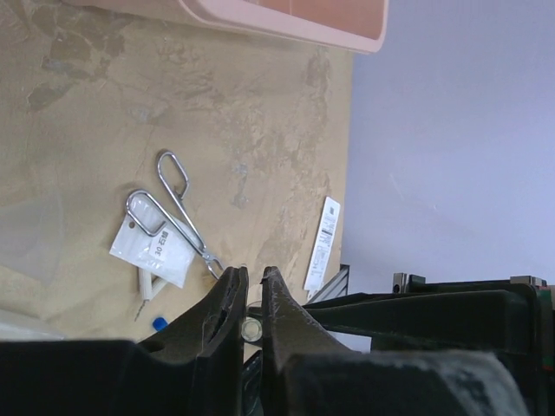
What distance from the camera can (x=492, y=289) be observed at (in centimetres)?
14.9

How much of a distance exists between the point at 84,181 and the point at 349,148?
55.8 cm

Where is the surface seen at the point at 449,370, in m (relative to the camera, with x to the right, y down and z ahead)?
(0.015, 0.014, 0.031)

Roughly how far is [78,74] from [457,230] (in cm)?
64.5

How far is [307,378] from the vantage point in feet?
0.101

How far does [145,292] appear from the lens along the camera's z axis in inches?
13.59

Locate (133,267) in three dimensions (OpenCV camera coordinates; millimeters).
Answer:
(-131, 54, 338)

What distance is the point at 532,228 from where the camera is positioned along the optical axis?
61.8 centimetres

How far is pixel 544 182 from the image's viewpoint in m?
0.595

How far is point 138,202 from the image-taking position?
0.323m

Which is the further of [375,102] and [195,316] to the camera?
[375,102]

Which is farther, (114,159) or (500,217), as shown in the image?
(500,217)

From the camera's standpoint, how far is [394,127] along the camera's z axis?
695 millimetres

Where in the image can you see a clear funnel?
(13, 234)

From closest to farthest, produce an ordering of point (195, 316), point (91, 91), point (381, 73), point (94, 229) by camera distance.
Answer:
1. point (195, 316)
2. point (91, 91)
3. point (94, 229)
4. point (381, 73)

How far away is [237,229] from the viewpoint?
0.466 meters

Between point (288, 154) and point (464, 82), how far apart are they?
331 millimetres

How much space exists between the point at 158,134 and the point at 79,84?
0.266 feet
